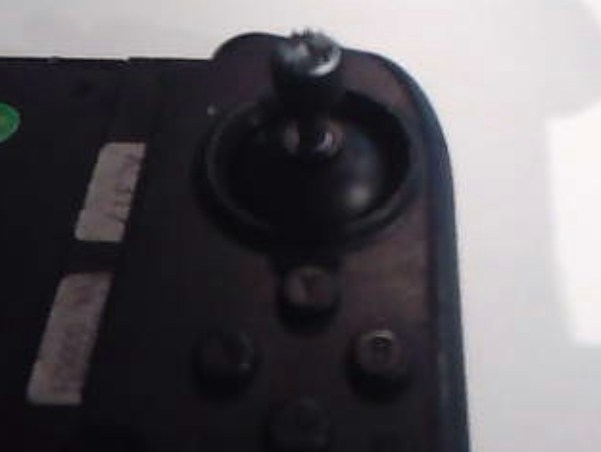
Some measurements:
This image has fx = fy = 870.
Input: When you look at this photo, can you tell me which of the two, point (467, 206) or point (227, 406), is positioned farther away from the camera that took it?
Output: point (467, 206)
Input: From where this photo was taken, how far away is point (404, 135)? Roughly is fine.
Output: 121 millimetres
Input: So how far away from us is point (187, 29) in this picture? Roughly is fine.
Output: 190 millimetres
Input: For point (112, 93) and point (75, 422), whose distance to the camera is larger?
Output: point (112, 93)
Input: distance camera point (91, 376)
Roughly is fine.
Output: 106 millimetres
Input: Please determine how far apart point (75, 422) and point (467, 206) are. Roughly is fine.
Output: 82 millimetres
